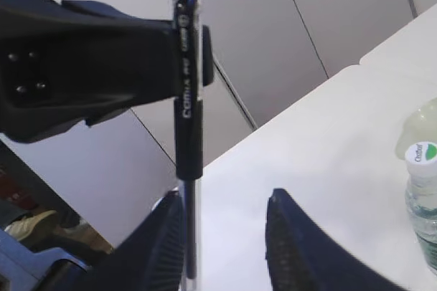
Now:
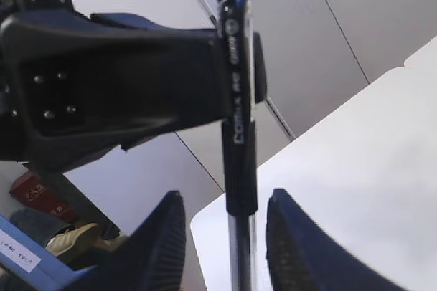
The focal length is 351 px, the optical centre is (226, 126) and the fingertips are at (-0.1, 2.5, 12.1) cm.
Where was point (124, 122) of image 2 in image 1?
[89, 98]
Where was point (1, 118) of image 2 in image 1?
out of view
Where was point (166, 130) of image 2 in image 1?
[127, 105]
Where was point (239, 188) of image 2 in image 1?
[187, 157]
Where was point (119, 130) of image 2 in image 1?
[85, 104]
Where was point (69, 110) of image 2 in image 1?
[38, 86]
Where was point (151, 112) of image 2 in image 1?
[113, 90]
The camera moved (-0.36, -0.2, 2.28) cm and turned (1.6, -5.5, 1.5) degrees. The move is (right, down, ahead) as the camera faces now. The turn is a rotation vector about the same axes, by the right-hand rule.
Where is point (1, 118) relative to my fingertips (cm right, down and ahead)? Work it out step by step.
In image 1: out of view, so can't triangulate
Estimated depth ≈ 12.2 cm
Right of the camera = (x - centre x) × depth / focal length = (1 - 226) × 12.2 / 351 = -7.8 cm
Down from the camera = (y - centre y) × depth / focal length = (118 - 126) × 12.2 / 351 = -0.3 cm
Offset = (right, down, depth) - fingertips = (-7.8, -0.3, 12.2) - (-0.1, 2.5, 12.1) = (-7.7, -2.8, 0.1) cm
Between the fingers? no
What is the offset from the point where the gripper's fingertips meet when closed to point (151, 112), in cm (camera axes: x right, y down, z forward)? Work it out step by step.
In image 1: (113, 90)
Lens distortion: small
Without the rotation = (113, 90) rotated by (-1.6, 5.5, -1.5) degrees = (149, 103)
Parallax in y = 103 - 112 = -9 px, too small to triangulate
Estimated depth ≈ 10.4 cm
Right of the camera = (x - centre x) × depth / focal length = (151 - 226) × 10.4 / 351 = -2.2 cm
Down from the camera = (y - centre y) × depth / focal length = (112 - 126) × 10.4 / 351 = -0.4 cm
Offset = (right, down, depth) - fingertips = (-2.2, -0.4, 10.4) - (-0.1, 2.5, 12.1) = (-2.1, -2.9, -1.7) cm
Between the fingers? no
